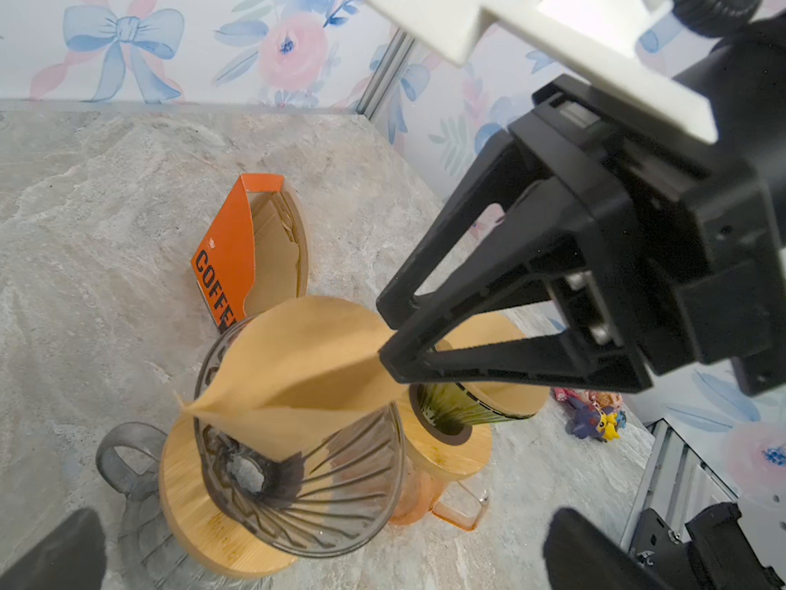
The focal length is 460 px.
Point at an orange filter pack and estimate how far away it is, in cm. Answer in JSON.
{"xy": [246, 245], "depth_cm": 39.4}
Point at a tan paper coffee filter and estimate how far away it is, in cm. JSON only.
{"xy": [302, 359], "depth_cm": 18.8}
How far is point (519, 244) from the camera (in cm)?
12.6
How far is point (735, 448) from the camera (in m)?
0.664
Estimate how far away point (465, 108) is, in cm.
83.9
